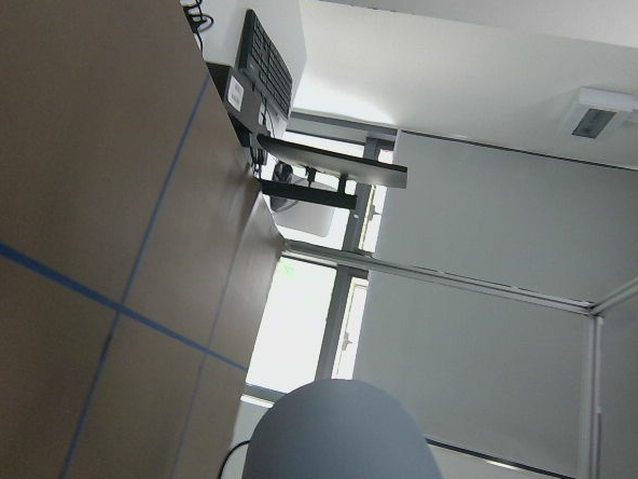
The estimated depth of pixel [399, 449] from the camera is 0.17 metres.
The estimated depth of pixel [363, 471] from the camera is 0.15 metres.
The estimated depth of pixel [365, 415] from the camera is 0.17 metres.
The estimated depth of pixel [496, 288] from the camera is 2.08 metres.
